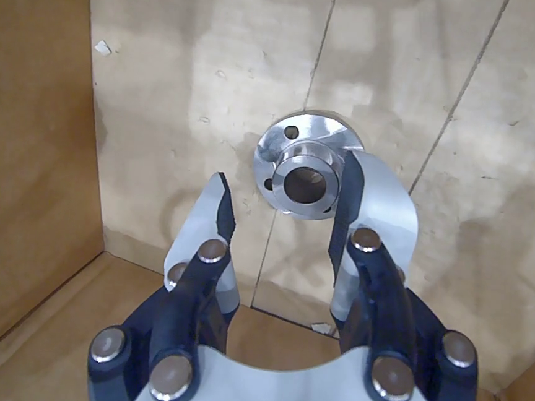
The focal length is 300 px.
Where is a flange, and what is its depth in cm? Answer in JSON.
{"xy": [298, 159], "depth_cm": 13.8}
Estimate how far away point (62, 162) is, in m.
0.154
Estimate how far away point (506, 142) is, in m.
0.128
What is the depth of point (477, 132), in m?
0.129
